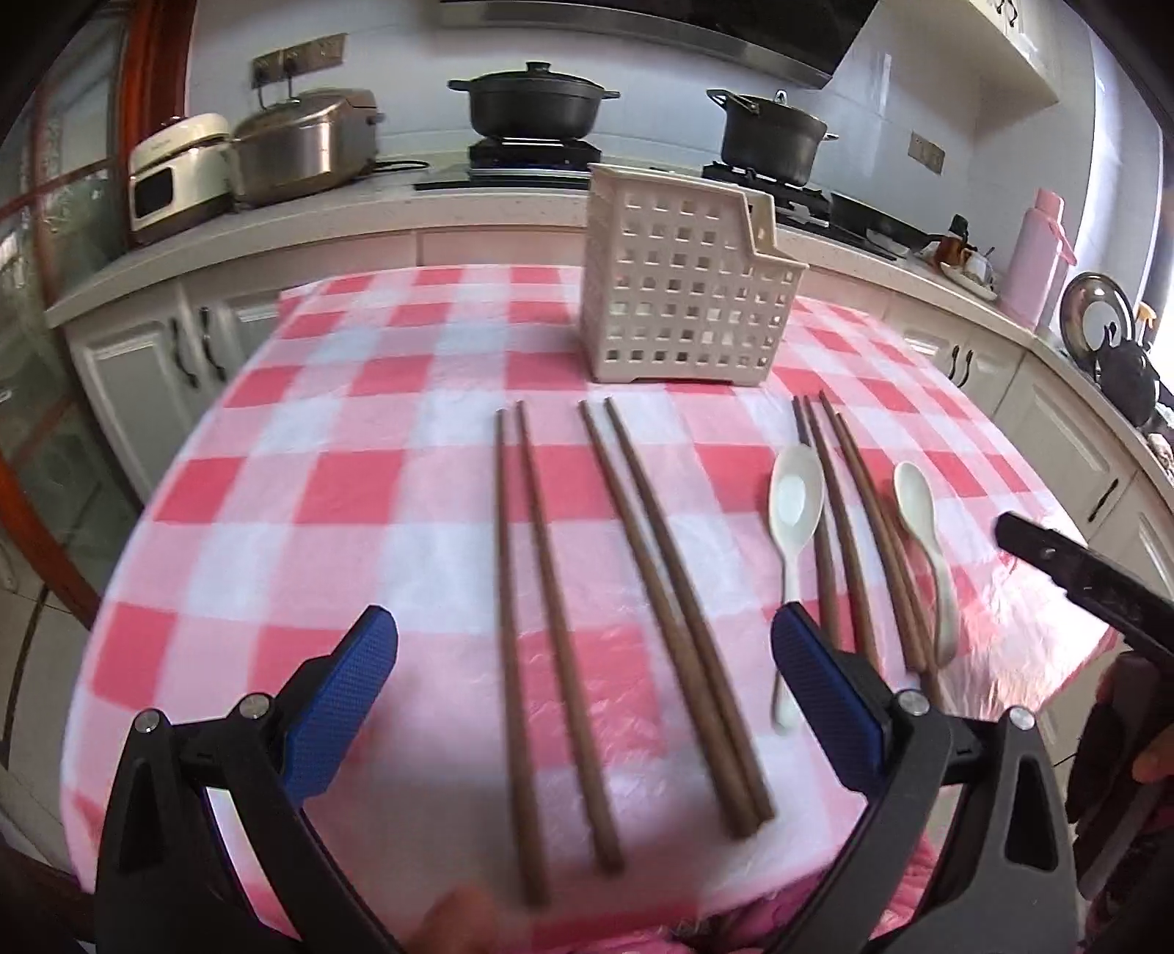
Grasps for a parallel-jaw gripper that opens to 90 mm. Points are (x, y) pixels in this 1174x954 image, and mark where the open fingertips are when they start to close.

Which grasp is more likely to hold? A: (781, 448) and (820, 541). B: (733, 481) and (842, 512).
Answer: B

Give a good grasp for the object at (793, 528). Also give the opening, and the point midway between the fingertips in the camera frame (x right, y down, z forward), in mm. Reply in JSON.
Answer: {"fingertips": [[745, 489], [833, 516]], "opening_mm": 55, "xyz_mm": [115, 11, 236]}

